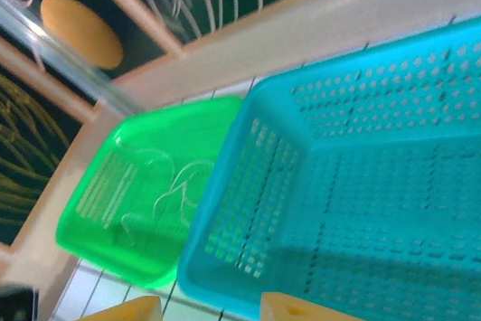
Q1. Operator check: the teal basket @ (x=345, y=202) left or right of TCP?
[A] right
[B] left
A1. [A]

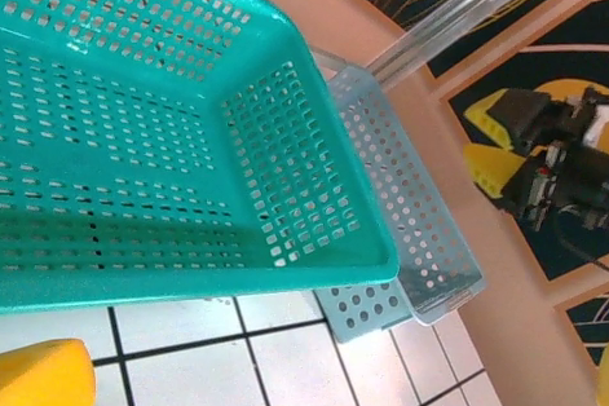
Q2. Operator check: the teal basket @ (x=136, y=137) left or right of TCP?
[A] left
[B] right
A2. [A]

